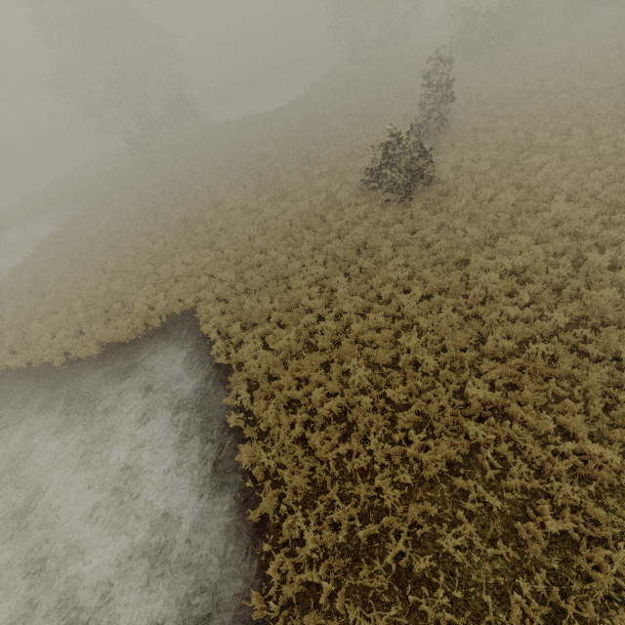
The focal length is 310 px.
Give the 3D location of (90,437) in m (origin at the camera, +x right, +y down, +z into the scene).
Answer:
(-7.46, 4.18, 10.49)

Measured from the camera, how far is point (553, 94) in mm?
18266

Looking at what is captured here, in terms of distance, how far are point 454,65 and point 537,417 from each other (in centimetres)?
3359

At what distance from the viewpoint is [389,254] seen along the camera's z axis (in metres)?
11.9

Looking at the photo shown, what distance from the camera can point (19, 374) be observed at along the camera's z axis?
14.1 metres

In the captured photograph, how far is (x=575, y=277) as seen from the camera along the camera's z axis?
923 cm

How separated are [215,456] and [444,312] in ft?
24.9

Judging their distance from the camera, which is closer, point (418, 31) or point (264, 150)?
point (264, 150)

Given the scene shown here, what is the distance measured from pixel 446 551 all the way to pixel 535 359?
4.88 metres

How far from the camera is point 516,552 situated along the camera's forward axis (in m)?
5.56

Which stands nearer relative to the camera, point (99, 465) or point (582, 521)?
point (582, 521)

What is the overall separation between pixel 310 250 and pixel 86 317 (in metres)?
11.4

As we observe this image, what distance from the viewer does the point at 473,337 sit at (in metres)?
8.20

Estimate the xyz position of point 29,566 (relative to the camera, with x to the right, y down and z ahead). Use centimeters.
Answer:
(-736, 662, 813)

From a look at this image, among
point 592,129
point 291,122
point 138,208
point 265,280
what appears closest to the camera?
point 265,280

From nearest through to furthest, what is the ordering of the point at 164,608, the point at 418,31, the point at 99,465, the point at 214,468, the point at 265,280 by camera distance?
the point at 164,608 < the point at 214,468 < the point at 99,465 < the point at 265,280 < the point at 418,31

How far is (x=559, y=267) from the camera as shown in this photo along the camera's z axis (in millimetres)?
9648

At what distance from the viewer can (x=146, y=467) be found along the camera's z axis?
9109 millimetres

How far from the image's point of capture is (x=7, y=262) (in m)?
27.0

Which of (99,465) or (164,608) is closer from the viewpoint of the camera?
(164,608)

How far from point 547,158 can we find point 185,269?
56.0 feet
